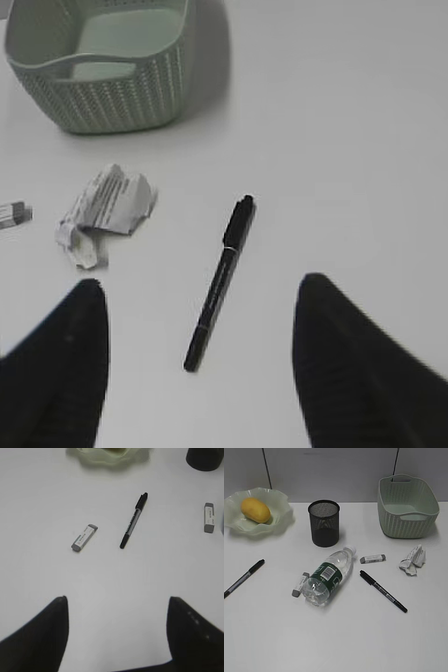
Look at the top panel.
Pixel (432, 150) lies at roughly 0.449 metres from the camera.
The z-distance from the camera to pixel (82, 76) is 0.427 metres.
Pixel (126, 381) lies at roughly 0.366 metres from the camera.
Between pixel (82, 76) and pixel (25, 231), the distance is 0.128 metres.
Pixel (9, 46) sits 0.435 metres from the camera.
